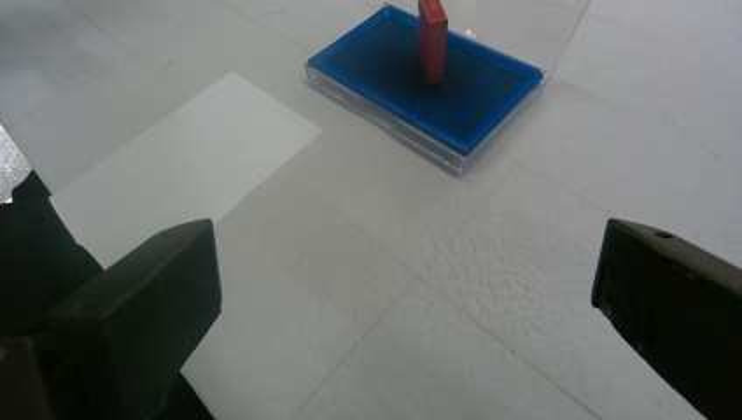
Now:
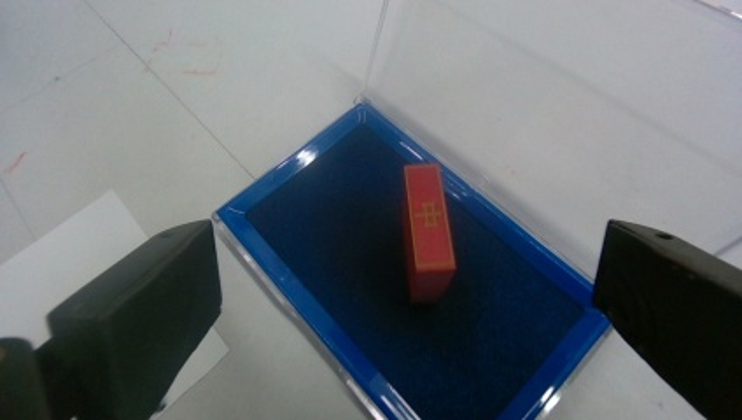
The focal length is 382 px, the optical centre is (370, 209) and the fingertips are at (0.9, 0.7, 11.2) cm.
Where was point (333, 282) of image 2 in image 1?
[382, 82]
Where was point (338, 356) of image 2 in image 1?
[390, 110]
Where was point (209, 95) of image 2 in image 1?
[284, 22]
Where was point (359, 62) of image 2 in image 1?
out of view
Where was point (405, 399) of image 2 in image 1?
[430, 121]
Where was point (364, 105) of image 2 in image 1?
[388, 7]
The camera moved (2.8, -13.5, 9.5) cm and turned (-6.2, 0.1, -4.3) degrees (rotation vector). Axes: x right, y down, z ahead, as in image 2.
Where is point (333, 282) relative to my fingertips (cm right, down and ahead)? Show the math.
Same point in image 1: (382, 82)
Lens distortion: small
Corrected for the turn = (382, 82) rotated by (6.2, -0.1, 4.3) degrees = (393, 36)
Disparity in y = 36 - 282 = -246 px
Pixels from centre = 36 - 209 = -173 px
Depth = (focal length × move down - pixels from centre × move ahead) / disparity = (382 × (-13.5) - (-173) × 9.5) / (-246) = (-5157 - (-1643.5)) / (-246) = -3513.5 / (-246) = 14.3 cm
Right of the camera = (x - centre x) × depth / focal length = (333 - 370) × 14.3 / 382 = -1.4 cm
Down from the camera = (y - centre y) × depth / focal length = (282 - 209) × 14.3 / 382 = 2.7 cm
Offset = (right, down, depth) - fingertips = (-1.4, 2.7, 14.3) - (0.9, 0.7, 11.2) = (-2.3, 2.0, 3.1) cm
Is that point where the fingertips would close? no
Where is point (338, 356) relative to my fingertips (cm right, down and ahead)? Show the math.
Same point in image 1: (390, 110)
Lens distortion: small
Corrected for the turn = (390, 110) rotated by (6.2, -0.1, 4.3) degrees = (399, 66)
Disparity in y = 66 - 356 = -290 px
Pixels from centre = 66 - 209 = -143 px
Depth = (focal length × move down - pixels from centre × move ahead) / disparity = (382 × (-13.5) - (-143) × 9.5) / (-290) = (-5157 - (-1358.5)) / (-290) = -3798.5 / (-290) = 13.1 cm
Right of the camera = (x - centre x) × depth / focal length = (338 - 370) × 13.1 / 382 = -1.1 cm
Down from the camera = (y - centre y) × depth / focal length = (356 - 209) × 13.1 / 382 = 5.0 cm
Offset = (right, down, depth) - fingertips = (-1.1, 5.0, 13.1) - (0.9, 0.7, 11.2) = (-2.0, 4.3, 1.9) cm
Is that point where the fingertips would close? no
